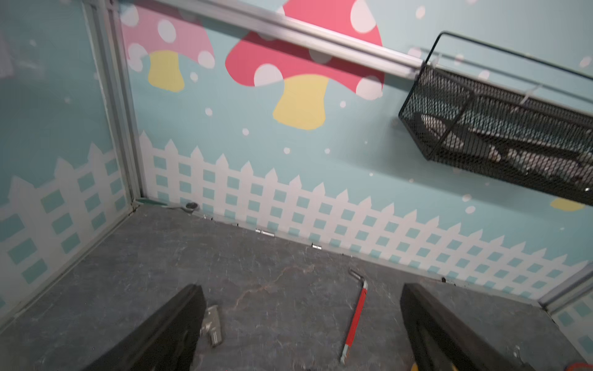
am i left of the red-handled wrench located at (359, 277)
yes
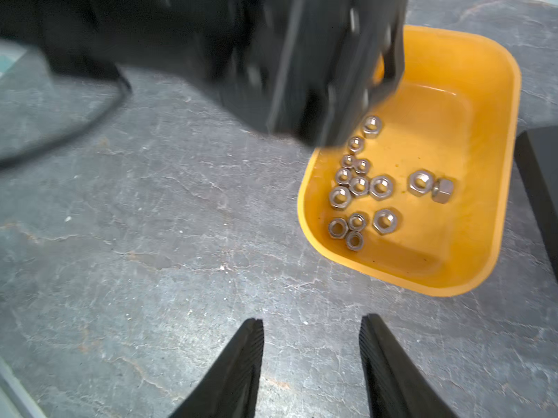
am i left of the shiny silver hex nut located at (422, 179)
yes
